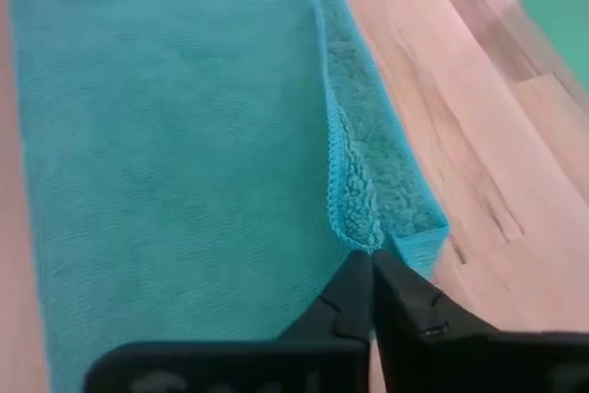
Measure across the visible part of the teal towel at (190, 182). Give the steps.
Physical size ≈ 15.2 cm
Opposite edges: (31, 200), (413, 158)
Size in the image = √((413 - 31)² + (200 - 158)²) = 384 px
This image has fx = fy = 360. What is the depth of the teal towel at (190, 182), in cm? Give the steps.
Distance = focal length × physical size / size in the image = 360 × 15.2 / 384 = 14.2 cm
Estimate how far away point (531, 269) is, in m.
0.161
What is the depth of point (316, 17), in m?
0.183
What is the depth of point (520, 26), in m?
0.224
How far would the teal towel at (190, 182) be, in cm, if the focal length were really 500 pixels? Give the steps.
Distance = focal length × physical size / size in the image = 500 × 15.2 / 384 = 19.8 cm
